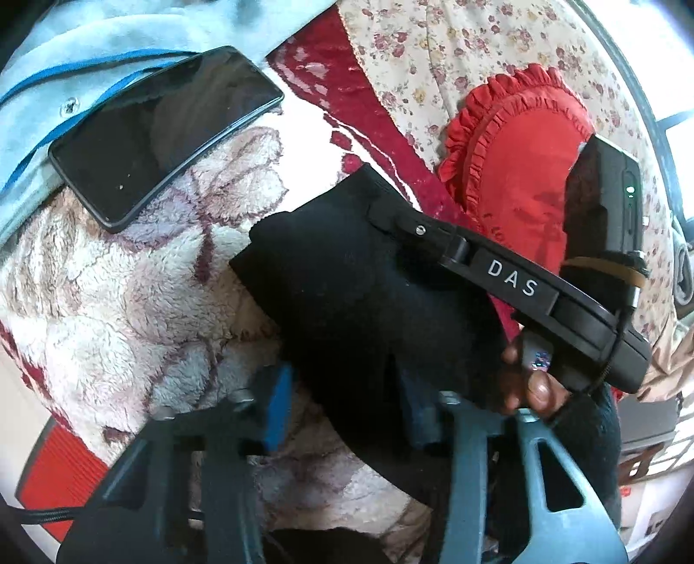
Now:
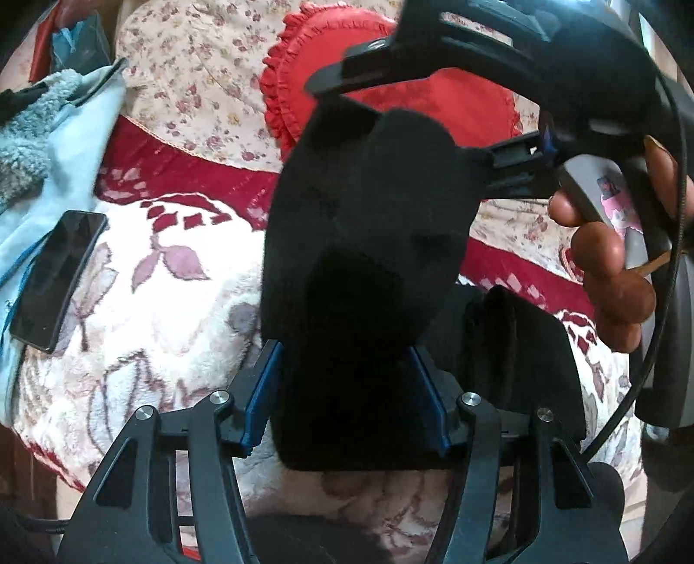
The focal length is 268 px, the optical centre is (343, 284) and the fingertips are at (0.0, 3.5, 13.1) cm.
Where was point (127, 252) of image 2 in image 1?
[307, 173]
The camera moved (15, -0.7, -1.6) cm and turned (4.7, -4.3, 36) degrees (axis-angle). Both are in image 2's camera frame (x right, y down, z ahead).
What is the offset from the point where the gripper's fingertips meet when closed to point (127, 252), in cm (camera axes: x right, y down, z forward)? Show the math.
Same point in image 1: (307, 173)
Lens distortion: too large to triangulate
Depth by eye ≈ 18.5 cm
Right of the camera ≈ -19.8 cm
Down from the camera ≈ -2.9 cm
Offset = (right, down, depth) − fingertips = (-19.8, -2.9, 18.5) − (0.0, 3.5, 13.1) = (-19.8, -6.4, 5.4) cm
If I closed now, would that point be between the fingertips? no
